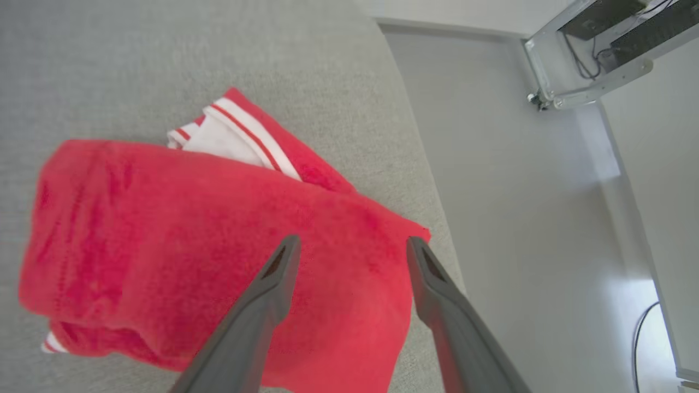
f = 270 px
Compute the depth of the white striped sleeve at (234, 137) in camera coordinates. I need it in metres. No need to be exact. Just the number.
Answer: 0.18
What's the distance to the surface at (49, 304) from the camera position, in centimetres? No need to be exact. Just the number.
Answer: 12
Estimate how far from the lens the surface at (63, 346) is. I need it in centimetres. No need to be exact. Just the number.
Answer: 12
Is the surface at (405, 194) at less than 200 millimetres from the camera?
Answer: Nope
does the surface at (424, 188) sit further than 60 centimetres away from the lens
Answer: Nope
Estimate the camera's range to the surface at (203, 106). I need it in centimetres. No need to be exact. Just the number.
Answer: 20
